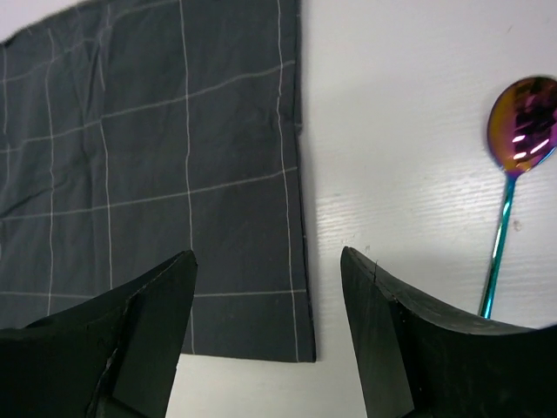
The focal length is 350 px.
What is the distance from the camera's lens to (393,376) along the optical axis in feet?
0.270

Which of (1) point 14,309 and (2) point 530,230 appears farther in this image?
(1) point 14,309

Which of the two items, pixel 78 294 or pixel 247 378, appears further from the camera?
pixel 78 294

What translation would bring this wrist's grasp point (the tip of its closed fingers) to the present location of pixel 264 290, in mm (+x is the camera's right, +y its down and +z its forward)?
(-7, 42, 117)

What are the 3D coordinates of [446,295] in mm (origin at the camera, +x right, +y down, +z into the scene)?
(106, 54, 218)

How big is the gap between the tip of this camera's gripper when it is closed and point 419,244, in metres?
0.124

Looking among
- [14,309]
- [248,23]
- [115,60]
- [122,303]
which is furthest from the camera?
[14,309]

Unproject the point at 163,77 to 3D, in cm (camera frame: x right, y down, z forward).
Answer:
(-10.8, -12.4, 31.5)

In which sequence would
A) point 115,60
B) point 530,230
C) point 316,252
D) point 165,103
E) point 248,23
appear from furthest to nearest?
point 115,60 > point 165,103 > point 248,23 > point 316,252 > point 530,230

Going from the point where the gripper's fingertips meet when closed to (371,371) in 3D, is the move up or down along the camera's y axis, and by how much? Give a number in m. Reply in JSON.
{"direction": "down", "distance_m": 0.029}

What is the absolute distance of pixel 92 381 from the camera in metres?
0.068

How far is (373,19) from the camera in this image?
24.8 cm

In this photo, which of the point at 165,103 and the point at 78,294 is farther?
the point at 78,294

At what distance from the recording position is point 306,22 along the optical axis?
26.8 centimetres

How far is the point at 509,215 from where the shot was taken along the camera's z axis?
0.207m

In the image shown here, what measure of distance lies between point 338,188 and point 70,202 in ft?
0.932

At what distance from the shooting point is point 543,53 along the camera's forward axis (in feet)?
0.675

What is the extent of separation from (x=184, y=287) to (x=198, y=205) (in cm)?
17.3

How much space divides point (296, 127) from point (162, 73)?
0.147m

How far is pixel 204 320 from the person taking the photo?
28.7cm

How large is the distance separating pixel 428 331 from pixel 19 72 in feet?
1.690

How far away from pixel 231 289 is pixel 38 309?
0.247 meters

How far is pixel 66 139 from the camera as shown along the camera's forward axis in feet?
1.189

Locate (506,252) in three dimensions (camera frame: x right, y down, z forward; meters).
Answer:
(0.137, 0.025, 0.207)

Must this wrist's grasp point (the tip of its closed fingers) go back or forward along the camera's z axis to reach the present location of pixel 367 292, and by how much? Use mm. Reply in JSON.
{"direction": "back", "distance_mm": 43}

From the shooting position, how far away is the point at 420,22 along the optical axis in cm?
23.5

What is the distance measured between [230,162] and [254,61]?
0.085m
